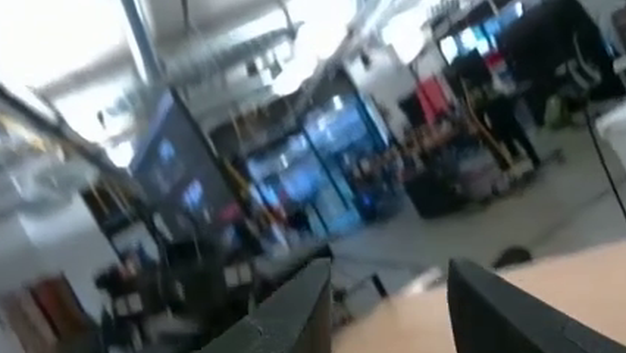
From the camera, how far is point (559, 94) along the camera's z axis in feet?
13.69

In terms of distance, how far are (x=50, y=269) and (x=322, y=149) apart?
8.806 ft

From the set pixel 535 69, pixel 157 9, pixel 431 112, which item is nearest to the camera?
pixel 157 9

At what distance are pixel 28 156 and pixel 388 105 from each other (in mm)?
3294

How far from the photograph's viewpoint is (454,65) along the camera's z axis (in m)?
4.48

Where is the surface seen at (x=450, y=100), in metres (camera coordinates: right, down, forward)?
(1.336, -0.732, 4.555)

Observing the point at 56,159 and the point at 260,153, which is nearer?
the point at 56,159

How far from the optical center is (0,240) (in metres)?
4.15

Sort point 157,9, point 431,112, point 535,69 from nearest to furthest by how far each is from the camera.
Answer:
1. point 157,9
2. point 535,69
3. point 431,112

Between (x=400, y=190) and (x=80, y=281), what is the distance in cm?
307.9

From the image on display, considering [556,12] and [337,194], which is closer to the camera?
[556,12]

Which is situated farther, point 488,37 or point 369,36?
point 369,36

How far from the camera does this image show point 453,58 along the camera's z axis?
4471 mm

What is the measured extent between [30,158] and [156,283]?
435.9cm

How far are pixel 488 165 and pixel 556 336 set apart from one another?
474.2 cm

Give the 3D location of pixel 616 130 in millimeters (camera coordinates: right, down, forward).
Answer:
(1618, -248, 2416)

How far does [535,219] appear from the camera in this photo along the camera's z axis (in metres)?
3.20

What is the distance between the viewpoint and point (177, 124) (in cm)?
121.2

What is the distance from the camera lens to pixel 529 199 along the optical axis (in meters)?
3.72

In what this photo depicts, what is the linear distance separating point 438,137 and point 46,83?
3406mm

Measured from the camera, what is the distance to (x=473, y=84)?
443.2cm

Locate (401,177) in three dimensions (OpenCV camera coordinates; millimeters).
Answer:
(917, 10, 4838)

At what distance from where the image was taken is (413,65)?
15.283 ft
